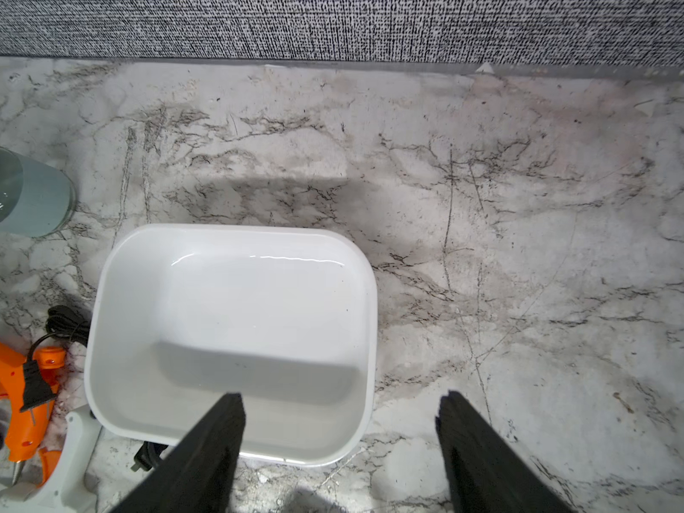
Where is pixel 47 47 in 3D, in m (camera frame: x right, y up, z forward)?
(-0.410, 0.272, 0.390)

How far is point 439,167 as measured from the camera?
289mm

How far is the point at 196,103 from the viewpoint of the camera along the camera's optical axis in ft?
1.120

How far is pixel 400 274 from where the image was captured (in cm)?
28.0

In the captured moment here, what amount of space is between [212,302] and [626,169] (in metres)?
0.418

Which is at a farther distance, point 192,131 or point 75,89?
point 75,89

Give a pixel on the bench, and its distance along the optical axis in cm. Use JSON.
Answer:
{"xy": [517, 266], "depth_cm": 26.6}

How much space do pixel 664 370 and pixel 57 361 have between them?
0.574 m

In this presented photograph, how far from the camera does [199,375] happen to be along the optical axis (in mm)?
294

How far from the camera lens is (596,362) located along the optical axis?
248 mm

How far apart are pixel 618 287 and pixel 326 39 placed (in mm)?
359

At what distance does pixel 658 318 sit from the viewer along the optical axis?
0.806 ft

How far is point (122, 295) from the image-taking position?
0.891 feet

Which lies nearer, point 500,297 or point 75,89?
point 500,297

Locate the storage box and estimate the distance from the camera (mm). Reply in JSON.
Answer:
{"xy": [229, 301], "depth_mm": 298}

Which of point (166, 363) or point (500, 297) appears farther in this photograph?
point (166, 363)

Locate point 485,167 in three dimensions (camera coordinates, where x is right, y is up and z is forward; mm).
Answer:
(142, 82, 282)

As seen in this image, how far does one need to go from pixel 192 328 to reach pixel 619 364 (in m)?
0.396

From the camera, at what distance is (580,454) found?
240mm
